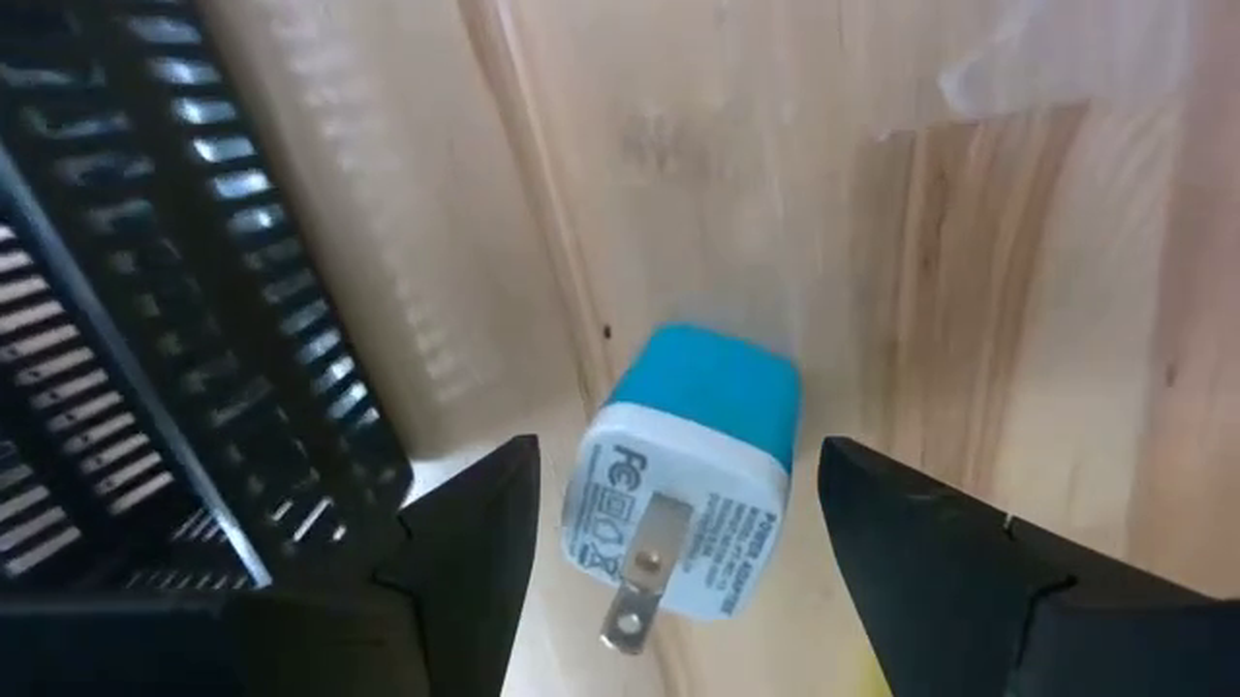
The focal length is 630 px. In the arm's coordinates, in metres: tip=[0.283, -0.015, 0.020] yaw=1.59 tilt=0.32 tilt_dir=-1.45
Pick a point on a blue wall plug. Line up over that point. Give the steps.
Blue wall plug: pixel (690, 492)
Going straight down, the gripper lands at: (683, 463)
Offset right in the image ≈ 0.005 m
Offset up in the image ≈ 0.006 m (as if seen from straight overhead; perspective puts the point's pixel below the landing spot)
Image right, in the arm's axes = (cos(yaw), sin(yaw)) = (cos(1.59), sin(1.59)) = (-0.019, 1.000)
Image up, in the arm's axes = (-sin(yaw), cos(yaw)) = (-1.000, -0.019)
Move = offset right * image right + offset up * image up = 0.005 * (-0.019, 1.000) + 0.006 * (-1.000, -0.019) = (-0.006, 0.005) m
Goal = tip + move = (0.283, -0.015) + (-0.006, 0.005) = (0.277, -0.010) m
Distance to move = sqrt((-0.006)^2 + 0.005^2) = 0.008 m
Lined up before the move (within 0.02 m)? 0.008 < 0.02, so yes
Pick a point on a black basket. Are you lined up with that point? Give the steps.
Black basket: pixel (134, 332)
Going straight down, the gripper lands at: (683, 463)
Offset right in the image ≈ -0.077 m
Offset up in the image ≈ 0.026 m
Image right, in the arm's axes = (cos(yaw), sin(yaw)) = (cos(1.59), sin(1.59)) = (-0.019, 1.000)
Image up, in the arm's axes = (-sin(yaw), cos(yaw)) = (-1.000, -0.019)
Move = offset right * image right + offset up * image up = -0.077 * (-0.019, 1.000) + 0.026 * (-1.000, -0.019) = (-0.025, -0.077) m
Goal = tip + move = (0.283, -0.015) + (-0.025, -0.077) = (0.258, -0.092) m
Distance to move = sqrt((-0.025)^2 + (-0.077)^2) = 0.081 m
Lined up (within 0.02 m)? 0.081 >= 0.02, so no
